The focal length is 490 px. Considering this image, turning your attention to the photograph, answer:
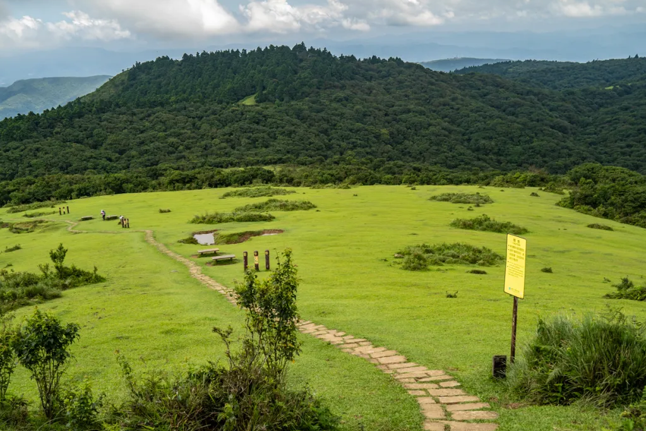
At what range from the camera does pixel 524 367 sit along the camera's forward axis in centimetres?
881

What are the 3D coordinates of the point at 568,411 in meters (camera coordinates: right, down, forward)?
(3.66, 2.94, 7.27)

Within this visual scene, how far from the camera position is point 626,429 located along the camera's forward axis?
5184 mm

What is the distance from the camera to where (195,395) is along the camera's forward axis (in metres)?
6.95

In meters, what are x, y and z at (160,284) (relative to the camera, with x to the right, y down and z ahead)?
(-7.15, 3.04, 21.30)

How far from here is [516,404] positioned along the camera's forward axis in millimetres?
8120

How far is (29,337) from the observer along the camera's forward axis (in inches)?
300

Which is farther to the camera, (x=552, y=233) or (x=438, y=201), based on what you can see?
(x=438, y=201)

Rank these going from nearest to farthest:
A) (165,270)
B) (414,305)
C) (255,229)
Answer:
(414,305) < (165,270) < (255,229)

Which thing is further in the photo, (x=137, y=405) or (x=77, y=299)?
(x=77, y=299)

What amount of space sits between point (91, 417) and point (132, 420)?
733 millimetres

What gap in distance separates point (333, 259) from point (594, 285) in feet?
39.0

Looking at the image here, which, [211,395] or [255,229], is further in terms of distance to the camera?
[255,229]

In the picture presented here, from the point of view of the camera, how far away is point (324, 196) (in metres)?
55.7

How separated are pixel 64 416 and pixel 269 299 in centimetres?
377

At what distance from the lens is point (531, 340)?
9.60 meters

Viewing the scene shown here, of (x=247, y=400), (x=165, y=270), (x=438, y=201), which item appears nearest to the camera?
(x=247, y=400)

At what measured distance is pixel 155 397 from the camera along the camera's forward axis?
7064 mm

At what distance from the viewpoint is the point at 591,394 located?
765 cm

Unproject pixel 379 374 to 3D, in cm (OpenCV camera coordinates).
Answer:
(117, 331, 1010)

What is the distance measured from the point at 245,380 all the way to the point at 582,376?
17.6 ft

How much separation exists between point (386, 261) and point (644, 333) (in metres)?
16.6

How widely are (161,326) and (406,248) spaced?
15840mm
